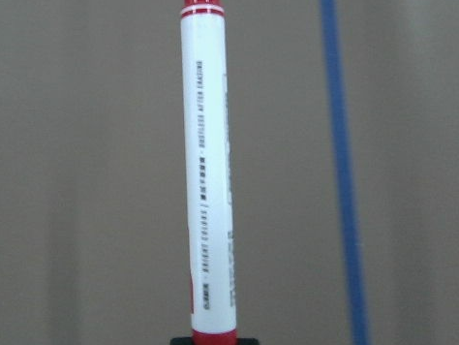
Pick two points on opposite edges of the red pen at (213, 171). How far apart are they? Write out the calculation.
Actual size ≈ 1.4 cm
Endpoints: (186, 173), (230, 171)
Size in pixels = √((230 - 186)² + (173 - 171)²) = 44 px
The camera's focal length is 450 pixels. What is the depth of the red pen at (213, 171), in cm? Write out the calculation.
Distance from the camera = focal length × actual size / size in pixels = 450 × 1.4 / 44 = 14.3 cm
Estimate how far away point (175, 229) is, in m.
0.293
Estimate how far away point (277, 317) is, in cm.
27.9
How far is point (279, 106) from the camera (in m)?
0.300
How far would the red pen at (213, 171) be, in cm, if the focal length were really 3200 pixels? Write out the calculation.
Distance from the camera = focal length × actual size / size in pixels = 3200 × 1.4 / 44 = 101.8 cm
